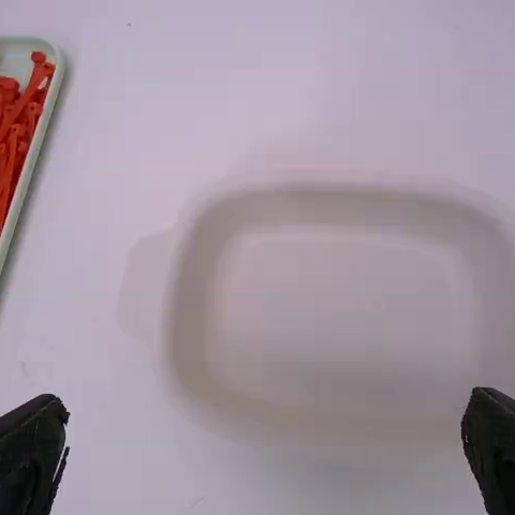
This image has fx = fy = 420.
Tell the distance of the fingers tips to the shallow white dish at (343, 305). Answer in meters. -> 0.165 m.
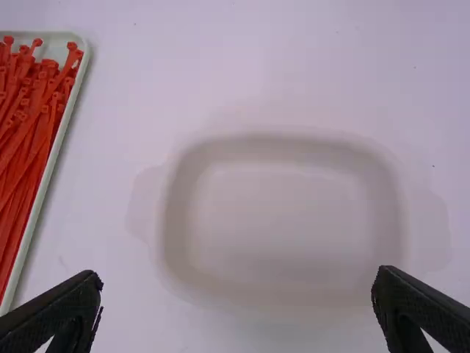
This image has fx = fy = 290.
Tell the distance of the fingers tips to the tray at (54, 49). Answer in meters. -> 0.375 m.
